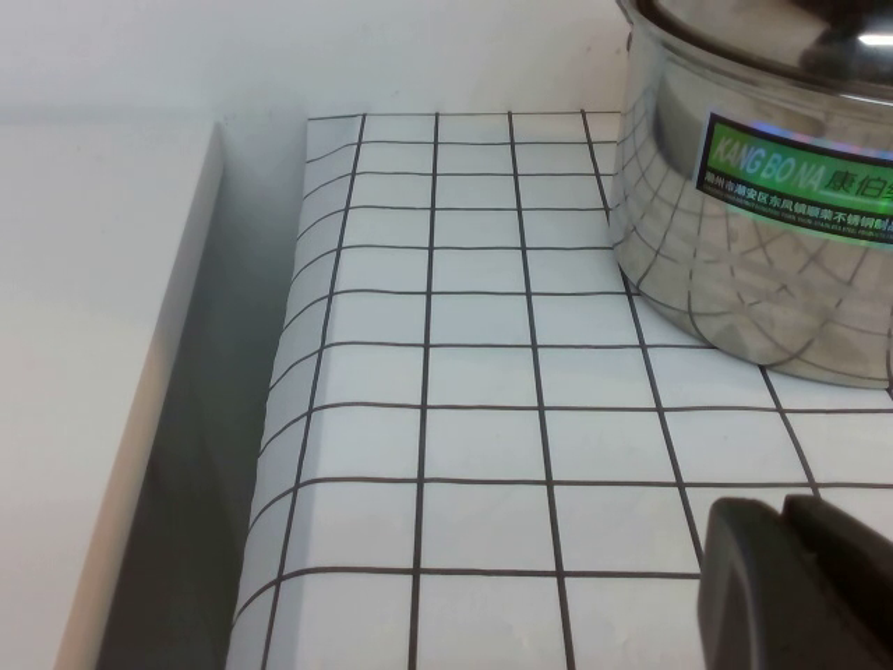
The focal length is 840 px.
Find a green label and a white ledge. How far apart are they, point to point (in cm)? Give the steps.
Green label: at (796, 182), depth ≈ 30.0 cm
White ledge: at (96, 363), depth ≈ 34.5 cm
Offset across the image ≈ 27.3 cm
Depth offset = 34.5 - 30.0 = 4.5 cm
Total distance = √(offset across the image² + depth offset²) = √(27.3² + 4.5²) = 27.7 cm
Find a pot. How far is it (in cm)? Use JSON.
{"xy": [766, 210], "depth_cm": 31.2}
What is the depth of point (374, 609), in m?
0.261
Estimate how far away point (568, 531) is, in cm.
28.1
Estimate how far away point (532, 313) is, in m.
0.364
